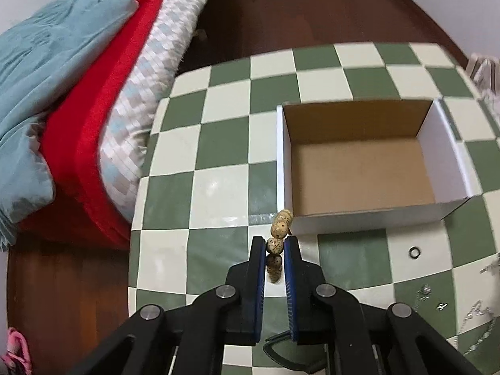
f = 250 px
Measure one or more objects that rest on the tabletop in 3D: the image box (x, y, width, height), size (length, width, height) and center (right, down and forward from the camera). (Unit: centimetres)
- white cardboard box: [277, 99, 198, 135], [18.5, 13.0, 6.7], [12.3, -2.2, 23.0] cm

